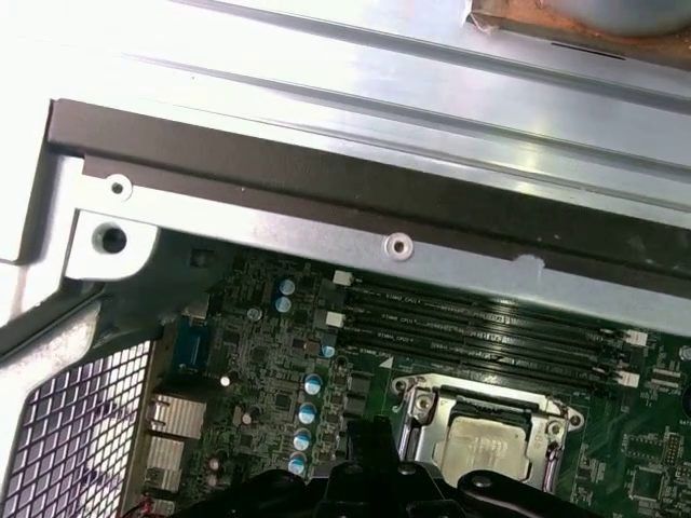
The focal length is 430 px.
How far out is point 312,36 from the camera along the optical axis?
0.809ft

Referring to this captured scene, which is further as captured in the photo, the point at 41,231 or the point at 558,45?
the point at 558,45

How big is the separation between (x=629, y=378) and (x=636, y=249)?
0.17m

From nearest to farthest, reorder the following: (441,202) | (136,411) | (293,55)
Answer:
(441,202) < (136,411) < (293,55)

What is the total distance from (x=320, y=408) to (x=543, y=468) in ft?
0.39

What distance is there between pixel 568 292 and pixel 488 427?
0.16 m

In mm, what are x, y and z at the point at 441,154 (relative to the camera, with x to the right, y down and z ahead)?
(57, -63, 249)

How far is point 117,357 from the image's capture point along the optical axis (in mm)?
157

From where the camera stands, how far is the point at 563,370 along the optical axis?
0.726 feet

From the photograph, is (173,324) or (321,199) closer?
(321,199)

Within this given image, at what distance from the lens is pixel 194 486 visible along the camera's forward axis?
21.9 cm

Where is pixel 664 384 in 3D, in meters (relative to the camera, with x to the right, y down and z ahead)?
(0.170, 0.064, 0.224)

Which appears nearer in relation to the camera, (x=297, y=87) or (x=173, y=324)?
(x=173, y=324)

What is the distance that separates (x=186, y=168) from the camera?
73 millimetres

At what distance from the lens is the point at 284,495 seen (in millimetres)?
101

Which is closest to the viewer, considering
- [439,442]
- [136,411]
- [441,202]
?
[441,202]

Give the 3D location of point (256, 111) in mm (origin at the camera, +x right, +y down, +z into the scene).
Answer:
(-50, -88, 248)

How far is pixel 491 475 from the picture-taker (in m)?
0.11

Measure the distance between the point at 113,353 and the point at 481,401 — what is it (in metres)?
0.17

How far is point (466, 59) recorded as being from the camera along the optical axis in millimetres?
247

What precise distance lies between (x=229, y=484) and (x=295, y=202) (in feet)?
0.64

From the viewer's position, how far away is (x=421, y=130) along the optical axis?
248 mm

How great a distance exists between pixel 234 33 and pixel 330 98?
0.220ft
